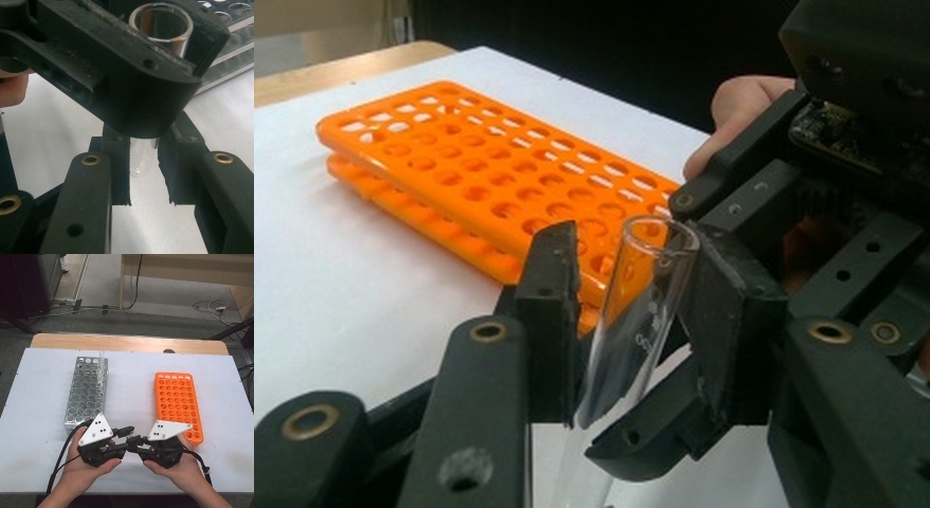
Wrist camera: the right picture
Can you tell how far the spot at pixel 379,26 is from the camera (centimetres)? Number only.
163.5

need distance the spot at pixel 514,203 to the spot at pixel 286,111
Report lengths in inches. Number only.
10.8

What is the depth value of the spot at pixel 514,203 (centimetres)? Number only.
26.7

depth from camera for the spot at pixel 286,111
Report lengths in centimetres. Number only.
39.3

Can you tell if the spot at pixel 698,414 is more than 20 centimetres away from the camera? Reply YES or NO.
NO

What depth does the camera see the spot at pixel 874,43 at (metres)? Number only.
0.092

